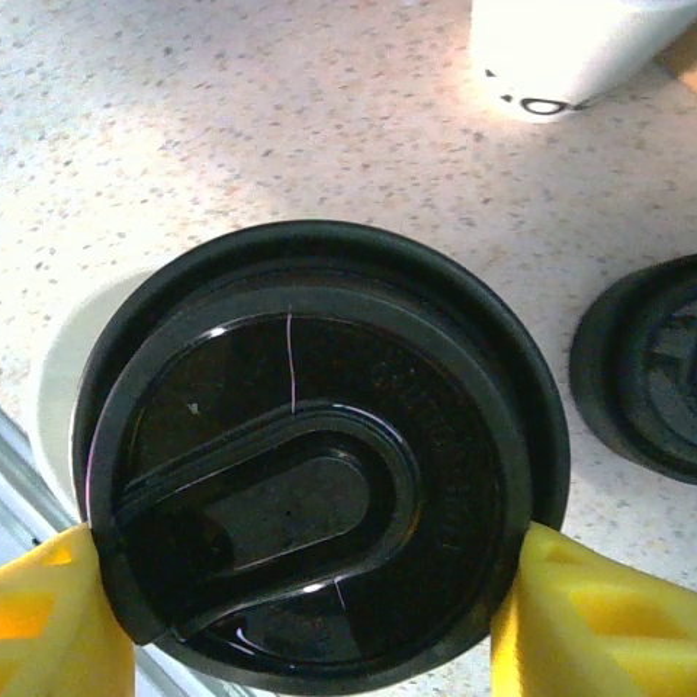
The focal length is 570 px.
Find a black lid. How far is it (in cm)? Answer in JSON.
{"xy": [670, 352], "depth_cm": 20.4}
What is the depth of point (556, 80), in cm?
19.8
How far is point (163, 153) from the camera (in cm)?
27.8
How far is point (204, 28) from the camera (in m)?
0.27
